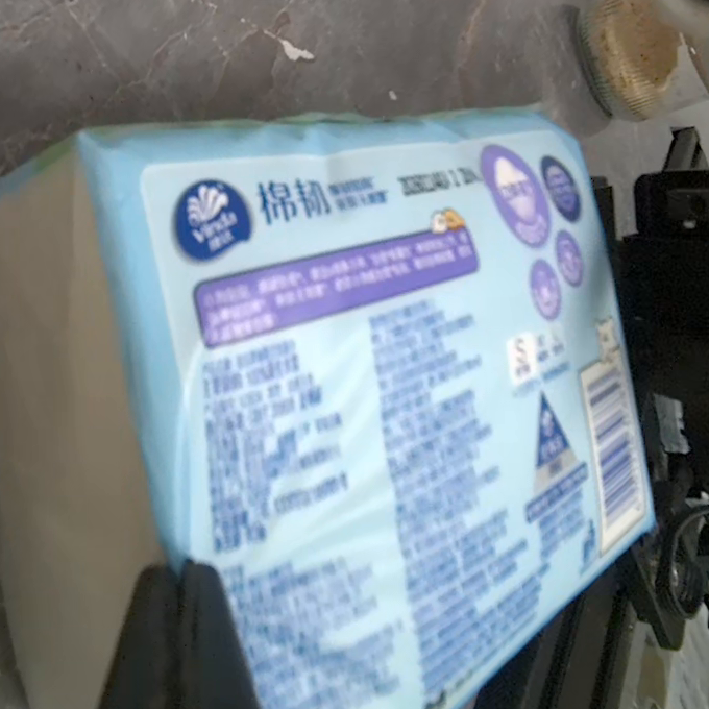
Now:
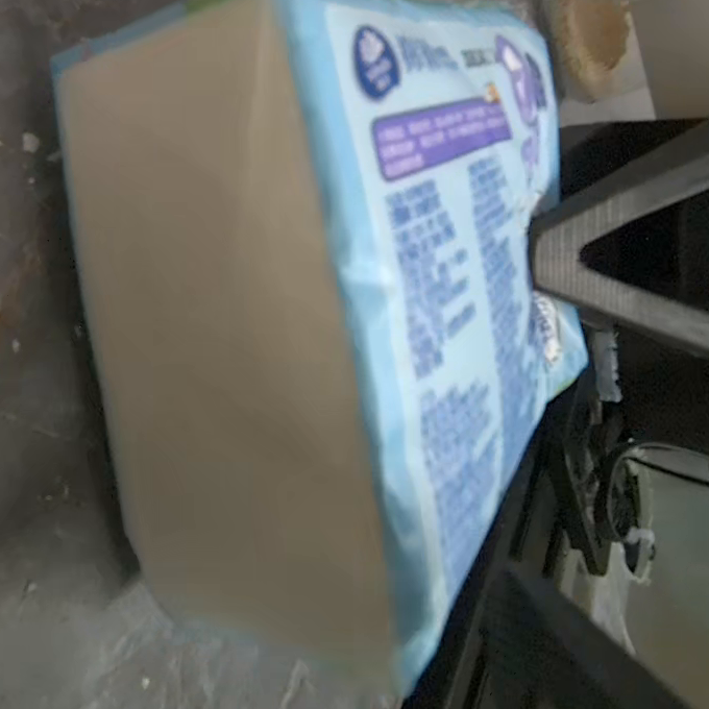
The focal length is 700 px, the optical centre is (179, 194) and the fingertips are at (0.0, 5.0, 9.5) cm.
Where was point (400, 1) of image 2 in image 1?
[313, 129]
